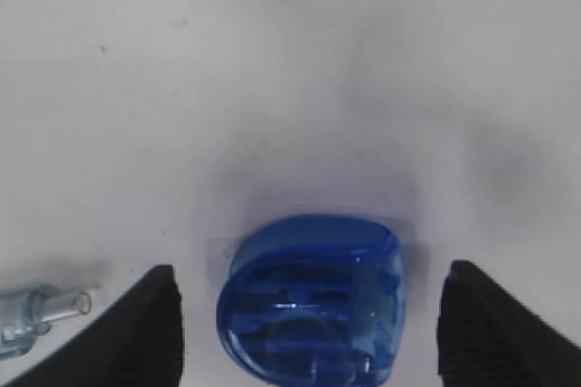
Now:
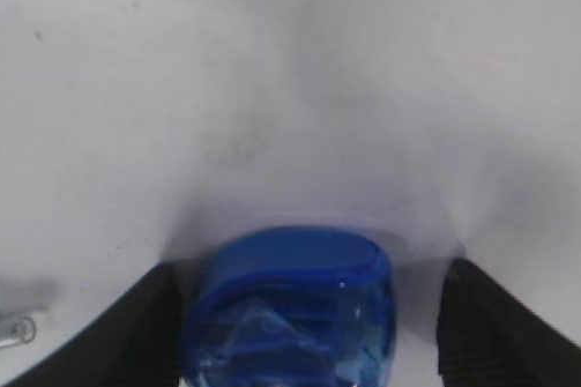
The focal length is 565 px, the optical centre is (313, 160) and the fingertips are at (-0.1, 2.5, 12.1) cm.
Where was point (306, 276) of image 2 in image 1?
[326, 250]
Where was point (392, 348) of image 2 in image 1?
[401, 318]
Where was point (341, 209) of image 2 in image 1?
[357, 200]
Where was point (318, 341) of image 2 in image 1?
[336, 311]
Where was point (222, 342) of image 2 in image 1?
[254, 309]
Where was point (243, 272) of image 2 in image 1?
[272, 246]
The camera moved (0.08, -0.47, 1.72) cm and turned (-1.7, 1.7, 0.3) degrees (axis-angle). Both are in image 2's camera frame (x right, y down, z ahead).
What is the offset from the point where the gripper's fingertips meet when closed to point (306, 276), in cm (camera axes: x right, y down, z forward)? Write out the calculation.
Match in image 1: (326, 250)
Lens distortion: small
Without the rotation = (326, 250) rotated by (1.7, -1.7, -0.3) degrees = (310, 233)
Shift in y = 233 − 276 = -43 px
Pixels from centre = 233 − 160 = 73 px
Depth = (focal length × move down − pixels from centre × move ahead) / shift = (565 × (-0.47) − 73 × 1.72) / (-43) = (-265.55 − 125.56) / (-43) = -391.11 / (-43) = 9.1 cm
Right of the camera = (x − centre x) × depth / focal length = (306 − 313) × 9.1 / 565 = -0.1 cm
Down from the camera = (y − centre y) × depth / focal length = (276 − 160) × 9.1 / 565 = 1.9 cm
Offset = (right, down, depth) − fingertips = (-0.1, 1.9, 9.1) − (-0.1, 2.5, 12.1) = (0.0, -0.6, -3.0) cm
Between the fingers? no
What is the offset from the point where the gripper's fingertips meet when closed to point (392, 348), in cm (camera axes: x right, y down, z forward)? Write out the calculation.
Match in image 1: (401, 318)
Lens distortion: small
Without the rotation = (401, 318) rotated by (1.7, -1.7, -0.3) degrees = (384, 299)
Shift in y = 299 − 348 = -49 px
Pixels from centre = 299 − 160 = 139 px
Depth = (focal length × move down − pixels from centre × move ahead) / shift = (565 × (-0.47) − 139 × 1.72) / (-49) = (-265.55 − 239.08) / (-49) = -504.63 / (-49) = 10.3 cm
Right of the camera = (x − centre x) × depth / focal length = (392 − 313) × 10.3 / 565 = 1.4 cm
Down from the camera = (y − centre y) × depth / focal length = (348 − 160) × 10.3 / 565 = 3.4 cm
Offset = (right, down, depth) − fingertips = (1.4, 3.4, 10.3) − (-0.1, 2.5, 12.1) = (1.5, 0.9, -1.8) cm
Between the fingers? yes
